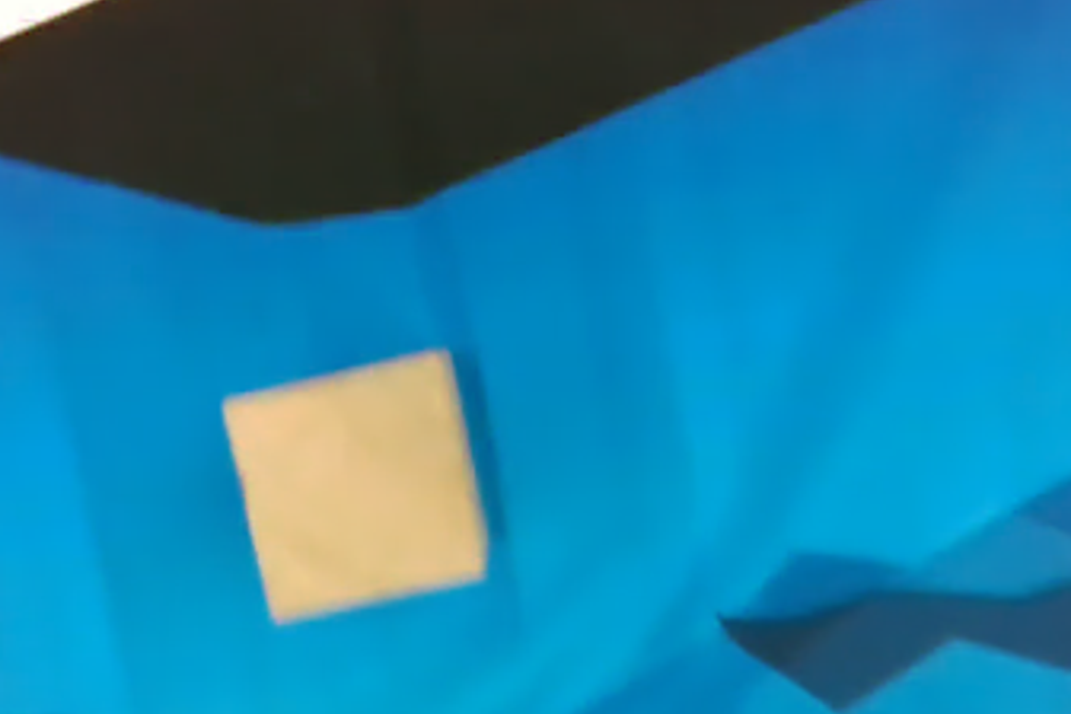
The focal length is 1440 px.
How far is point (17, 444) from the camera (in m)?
0.432
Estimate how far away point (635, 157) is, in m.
0.423
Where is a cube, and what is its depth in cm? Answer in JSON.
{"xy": [352, 438], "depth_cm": 37.4}
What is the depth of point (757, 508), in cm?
43.5
